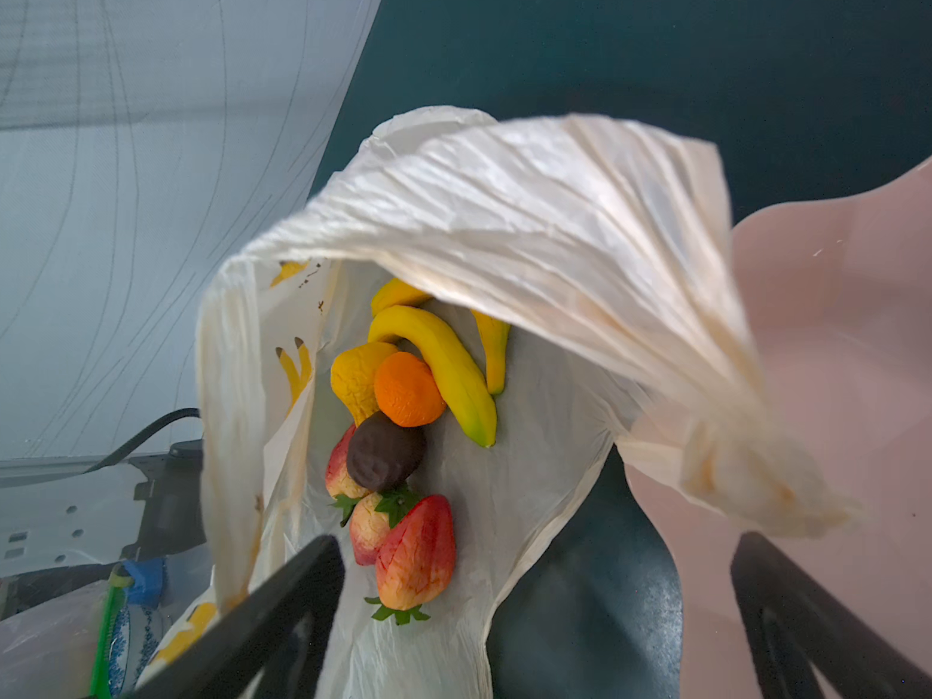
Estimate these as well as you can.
In terms of the image's left and right, which way does the wavy pink dish seen at (918,289) go to reach the red strawberry seen at (416,555)?
A. right
B. left
-> B
Is the red strawberry seen at (416,555) too wide for gripper fingers that max out at 10 cm?
A. No
B. Yes
-> A
In the image, should the wavy pink dish seen at (918,289) move up or down to reach the red strawberry seen at (416,555)?
A. down
B. up
-> A
